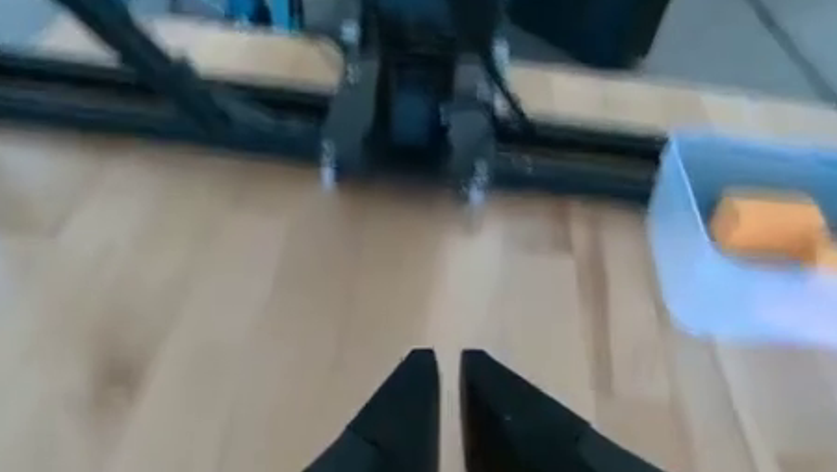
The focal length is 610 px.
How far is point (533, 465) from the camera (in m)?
0.073
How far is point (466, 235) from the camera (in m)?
0.404
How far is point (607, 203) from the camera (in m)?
0.438
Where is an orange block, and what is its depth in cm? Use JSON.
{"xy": [767, 223], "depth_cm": 39.6}
